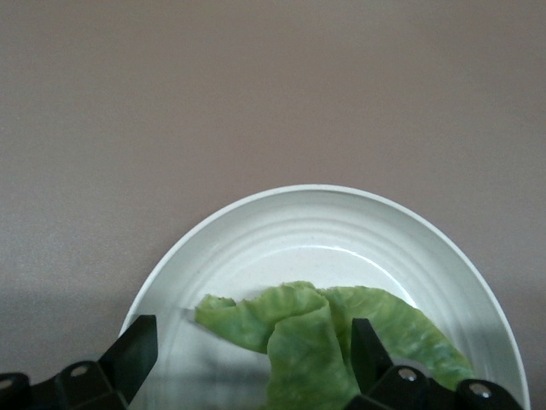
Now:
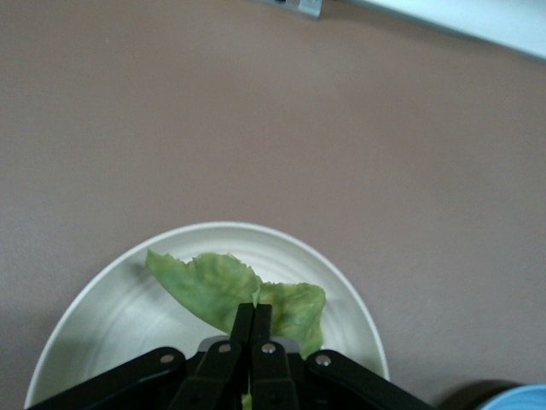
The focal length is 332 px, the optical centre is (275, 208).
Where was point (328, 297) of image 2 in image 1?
[428, 267]
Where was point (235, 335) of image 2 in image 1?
on the gripper
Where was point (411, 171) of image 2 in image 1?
[508, 112]
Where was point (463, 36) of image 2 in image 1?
out of view
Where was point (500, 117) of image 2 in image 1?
out of view
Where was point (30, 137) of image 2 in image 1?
[75, 111]
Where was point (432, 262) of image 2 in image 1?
out of view
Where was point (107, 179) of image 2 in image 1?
[160, 150]
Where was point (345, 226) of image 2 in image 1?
[434, 184]
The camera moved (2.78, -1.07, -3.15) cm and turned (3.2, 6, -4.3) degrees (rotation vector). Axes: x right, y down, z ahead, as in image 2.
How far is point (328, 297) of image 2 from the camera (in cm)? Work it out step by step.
Same point in image 1: (428, 267)
Lens distortion: small
Corrected for the turn = (428, 267) rotated by (-3.2, -6, 4.3) degrees = (384, 293)
Shift in x = 384 - 328 = 56 px
Pixels from centre = 384 - 275 = 109 px
Depth = (focal length * move right - pixels from centre * move ahead) / shift = (332 * 2.78 - 109 * (-3.15)) / 56 = (922.96 - (-343.35)) / 56 = 1266.31 / 56 = 22.6 cm
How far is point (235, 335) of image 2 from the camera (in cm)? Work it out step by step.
Same point in image 1: it moves with the camera, so can't triangulate
Estimated depth: about 13.2 cm
